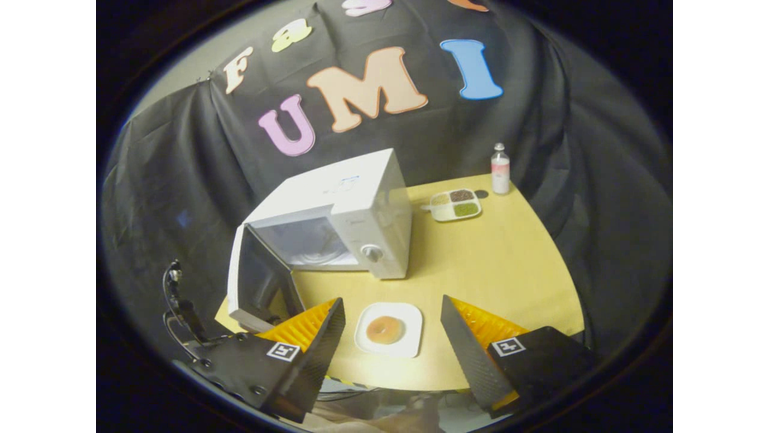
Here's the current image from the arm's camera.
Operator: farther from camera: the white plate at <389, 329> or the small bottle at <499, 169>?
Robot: small bottle
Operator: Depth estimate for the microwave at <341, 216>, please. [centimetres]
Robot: 33.5
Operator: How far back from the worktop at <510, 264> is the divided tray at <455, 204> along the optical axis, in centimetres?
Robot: 24.5
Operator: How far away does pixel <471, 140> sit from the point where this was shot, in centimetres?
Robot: 64.0
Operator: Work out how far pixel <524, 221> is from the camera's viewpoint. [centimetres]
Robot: 46.7
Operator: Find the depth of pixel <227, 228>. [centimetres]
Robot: 81.9
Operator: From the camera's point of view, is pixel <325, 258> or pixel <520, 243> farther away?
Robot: pixel <325, 258>
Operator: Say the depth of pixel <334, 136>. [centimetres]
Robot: 69.6
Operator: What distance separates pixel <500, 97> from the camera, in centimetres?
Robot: 48.7
